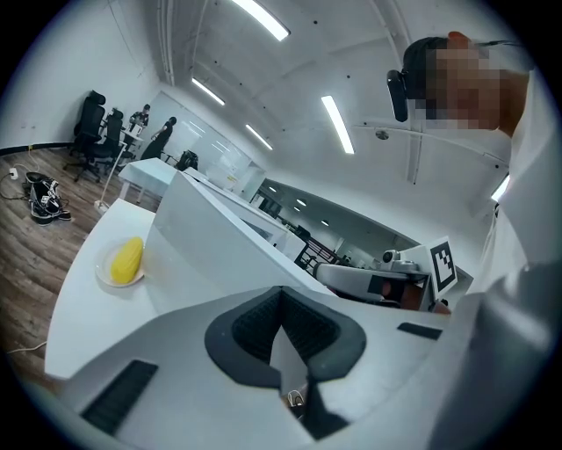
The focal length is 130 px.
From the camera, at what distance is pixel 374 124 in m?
2.019

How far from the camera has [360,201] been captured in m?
3.090

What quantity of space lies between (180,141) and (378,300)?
575.8cm

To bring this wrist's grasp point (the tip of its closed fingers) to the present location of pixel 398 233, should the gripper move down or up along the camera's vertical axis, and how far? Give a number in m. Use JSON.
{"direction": "down", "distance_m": 0.178}

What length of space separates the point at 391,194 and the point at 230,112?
5928 mm

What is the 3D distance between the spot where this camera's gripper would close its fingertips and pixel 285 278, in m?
0.010

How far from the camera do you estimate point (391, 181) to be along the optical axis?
2.664 metres

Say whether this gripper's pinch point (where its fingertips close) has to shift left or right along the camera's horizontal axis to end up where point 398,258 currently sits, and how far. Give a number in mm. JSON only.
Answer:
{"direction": "right", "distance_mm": 170}

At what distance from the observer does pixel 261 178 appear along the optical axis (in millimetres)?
5719

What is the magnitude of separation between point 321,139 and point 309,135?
1.458ft

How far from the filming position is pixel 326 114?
2687 mm

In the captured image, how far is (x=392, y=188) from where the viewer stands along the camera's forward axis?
8.660ft

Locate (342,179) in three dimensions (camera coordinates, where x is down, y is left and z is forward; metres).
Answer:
(-1.252, -1.820, 3.514)

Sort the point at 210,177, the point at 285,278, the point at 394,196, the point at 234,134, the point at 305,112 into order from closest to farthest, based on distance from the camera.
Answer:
the point at 285,278, the point at 210,177, the point at 394,196, the point at 305,112, the point at 234,134

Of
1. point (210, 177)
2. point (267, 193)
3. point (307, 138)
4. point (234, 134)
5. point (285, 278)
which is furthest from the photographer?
point (267, 193)

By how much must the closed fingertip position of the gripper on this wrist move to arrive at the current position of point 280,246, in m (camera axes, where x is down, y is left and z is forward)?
(0.027, 0.005, 0.343)

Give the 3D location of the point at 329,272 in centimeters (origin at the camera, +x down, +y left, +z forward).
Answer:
(5.6, -5.7, 14.1)

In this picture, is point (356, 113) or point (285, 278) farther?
point (356, 113)

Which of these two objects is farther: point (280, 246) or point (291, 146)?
point (291, 146)

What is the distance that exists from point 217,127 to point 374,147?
512.4cm

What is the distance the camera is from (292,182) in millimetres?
4654

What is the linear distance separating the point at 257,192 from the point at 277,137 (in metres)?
2.553

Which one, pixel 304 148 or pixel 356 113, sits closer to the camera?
pixel 356 113

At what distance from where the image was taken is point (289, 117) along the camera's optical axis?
3550 millimetres

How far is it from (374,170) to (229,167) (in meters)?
4.980

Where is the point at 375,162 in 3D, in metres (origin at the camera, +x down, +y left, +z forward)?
(-1.624, -2.544, 2.902)

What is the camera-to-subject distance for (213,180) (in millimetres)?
330
